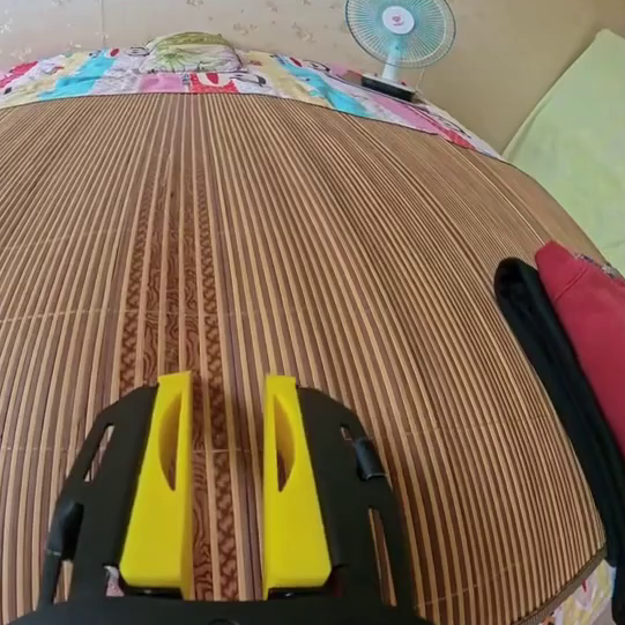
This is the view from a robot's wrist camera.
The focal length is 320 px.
larger camera distance point column 129, row 339 or point column 185, row 306: point column 185, row 306
lens-to-point column 82, row 381 distance (mm): 152
more remote of point column 98, row 209 and point column 261, row 349: point column 98, row 209
